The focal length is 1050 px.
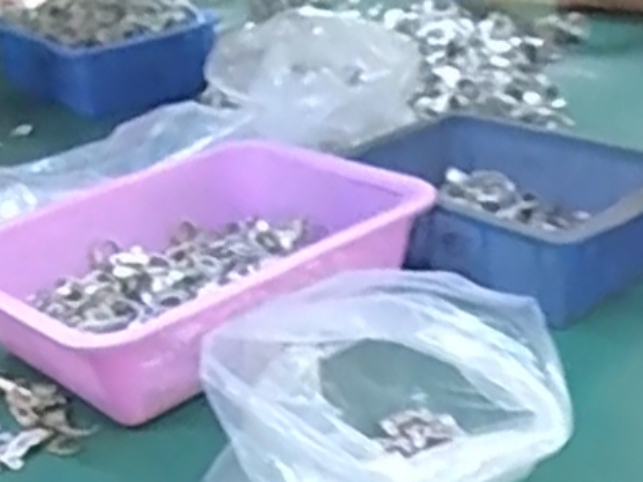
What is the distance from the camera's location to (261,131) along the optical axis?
87.4cm

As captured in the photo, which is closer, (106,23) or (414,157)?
(414,157)

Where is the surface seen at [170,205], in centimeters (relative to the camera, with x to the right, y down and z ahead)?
(-12.1, -2.8, 83.4)

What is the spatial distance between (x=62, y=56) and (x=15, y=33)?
132mm

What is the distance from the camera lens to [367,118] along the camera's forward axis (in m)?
0.873

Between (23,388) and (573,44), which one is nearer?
(23,388)

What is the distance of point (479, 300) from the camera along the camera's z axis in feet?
1.691

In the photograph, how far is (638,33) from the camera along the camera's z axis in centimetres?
135.5

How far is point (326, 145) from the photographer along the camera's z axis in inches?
35.27

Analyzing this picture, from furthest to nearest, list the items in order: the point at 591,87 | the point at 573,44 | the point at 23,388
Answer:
the point at 573,44 → the point at 591,87 → the point at 23,388

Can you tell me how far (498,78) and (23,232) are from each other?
1.880 feet

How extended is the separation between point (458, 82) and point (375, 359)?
55.0 cm

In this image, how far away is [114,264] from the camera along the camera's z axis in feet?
2.486

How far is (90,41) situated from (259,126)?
1.470 ft

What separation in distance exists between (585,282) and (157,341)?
298 millimetres

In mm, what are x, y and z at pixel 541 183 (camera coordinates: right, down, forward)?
(182, -48, 879)

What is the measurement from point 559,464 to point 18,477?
0.309m

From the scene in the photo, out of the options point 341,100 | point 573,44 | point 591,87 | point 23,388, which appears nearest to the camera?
point 23,388

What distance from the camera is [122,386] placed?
601 mm

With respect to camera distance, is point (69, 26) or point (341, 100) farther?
point (69, 26)

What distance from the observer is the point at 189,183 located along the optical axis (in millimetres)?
842

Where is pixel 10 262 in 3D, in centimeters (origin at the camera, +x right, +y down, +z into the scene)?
(-22.4, 1.6, 74.5)

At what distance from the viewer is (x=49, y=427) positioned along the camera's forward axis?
63.3 centimetres
